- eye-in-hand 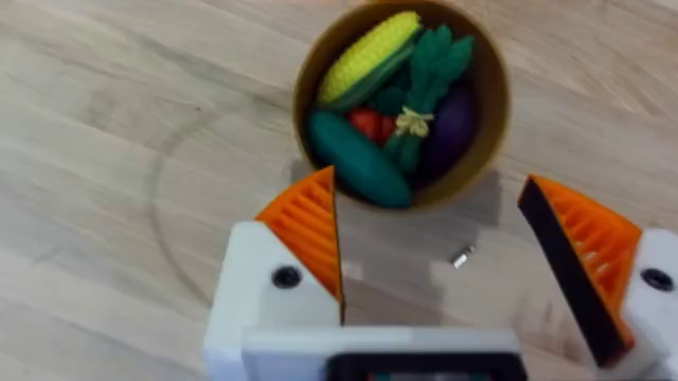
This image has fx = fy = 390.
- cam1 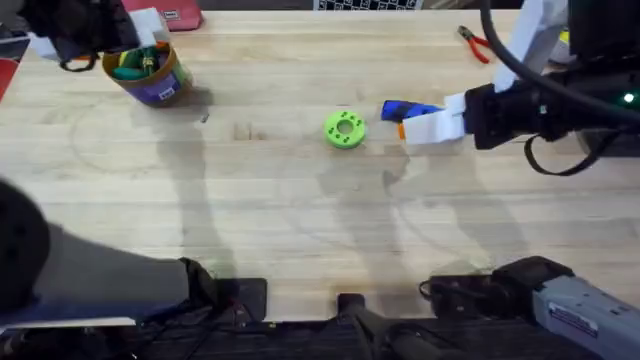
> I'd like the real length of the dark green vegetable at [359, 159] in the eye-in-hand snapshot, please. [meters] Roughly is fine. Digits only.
0.10
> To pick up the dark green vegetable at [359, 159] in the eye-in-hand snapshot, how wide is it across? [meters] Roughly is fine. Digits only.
0.04
